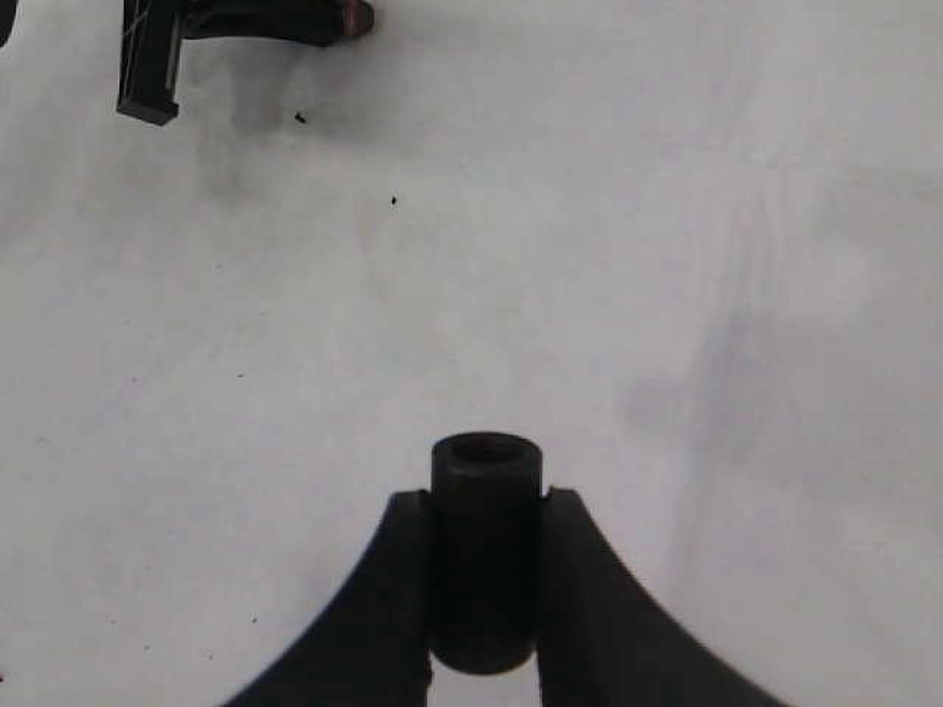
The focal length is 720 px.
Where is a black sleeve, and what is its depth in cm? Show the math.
Location: (485, 566)
Edges: (485, 432), (485, 675)
Size in the image = 675 − 432 = 243 px
True size ≈ 3.6 cm
Distance from the camera = focal length × true size ÷ size in the image = 720 × 3.6 ÷ 243 = 10.7 cm
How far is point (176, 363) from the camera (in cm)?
34.9
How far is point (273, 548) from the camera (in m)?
0.322
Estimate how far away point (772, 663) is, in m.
0.286
